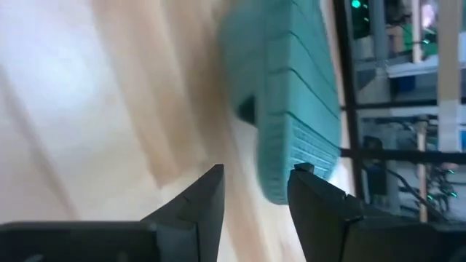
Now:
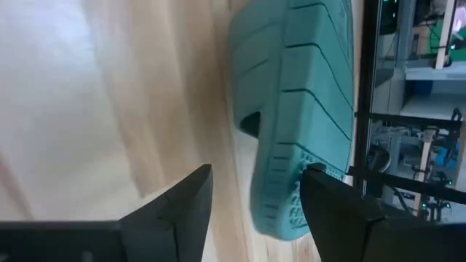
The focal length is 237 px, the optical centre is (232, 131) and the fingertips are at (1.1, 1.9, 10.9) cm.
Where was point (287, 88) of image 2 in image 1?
[273, 68]
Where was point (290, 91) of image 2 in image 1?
[276, 72]
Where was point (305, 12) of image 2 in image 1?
[280, 9]
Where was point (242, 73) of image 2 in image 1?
[235, 67]
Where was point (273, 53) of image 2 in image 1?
[258, 44]
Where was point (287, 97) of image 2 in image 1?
[274, 77]
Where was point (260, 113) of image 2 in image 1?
[253, 97]
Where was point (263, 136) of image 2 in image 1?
[259, 119]
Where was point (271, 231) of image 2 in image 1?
[280, 199]
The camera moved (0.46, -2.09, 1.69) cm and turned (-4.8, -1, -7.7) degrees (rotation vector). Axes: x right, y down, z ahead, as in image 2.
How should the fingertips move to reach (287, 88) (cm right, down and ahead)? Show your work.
Same point in image 1: (273, 68)
Lens distortion: small
Corrected for the turn = (273, 68) rotated by (4.8, 1, 7.7) degrees = (288, 53)
Disparity in y = 53 - 88 = -35 px
Pixels from centre = 53 - 131 = -78 px
Depth = (focal length · move down - pixels from centre · move ahead) / disparity = (237 · (-2.09) - (-78) · 1.69) / (-35) = (-495.33 - (-131.82)) / (-35) = -363.51 / (-35) = 10.4 cm
Right of the camera = (x - centre x) · depth / focal length = (287 - 232) · 10.4 / 237 = 2.4 cm
Down from the camera = (y - centre y) · depth / focal length = (88 - 131) · 10.4 / 237 = -1.9 cm
From the fingertips = (right, down, depth) - fingertips = (2.4, -1.9, 10.4) - (1.1, 1.9, 10.9) = (1.3, -3.8, -0.5) cm
Between the fingers? no
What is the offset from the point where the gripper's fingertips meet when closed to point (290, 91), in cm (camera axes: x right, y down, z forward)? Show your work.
Same point in image 1: (276, 72)
Lens distortion: small
Corrected for the turn = (276, 72) rotated by (4.8, 1, 7.7) degrees = (290, 57)
Disparity in y = 57 - 91 = -34 px
Pixels from centre = 57 - 131 = -74 px
Depth = (focal length · move down - pixels from centre · move ahead) / disparity = (237 · (-2.09) - (-74) · 1.69) / (-34) = (-495.33 - (-125.06)) / (-34) = -370.27 / (-34) = 10.9 cm
Right of the camera = (x - centre x) · depth / focal length = (290 - 232) · 10.9 / 237 = 2.7 cm
Down from the camera = (y - centre y) · depth / focal length = (91 - 131) · 10.9 / 237 = -1.8 cm
From the fingertips = (right, down, depth) - fingertips = (2.7, -1.8, 10.9) - (1.1, 1.9, 10.9) = (1.6, -3.7, 0.0) cm
Between the fingers? no
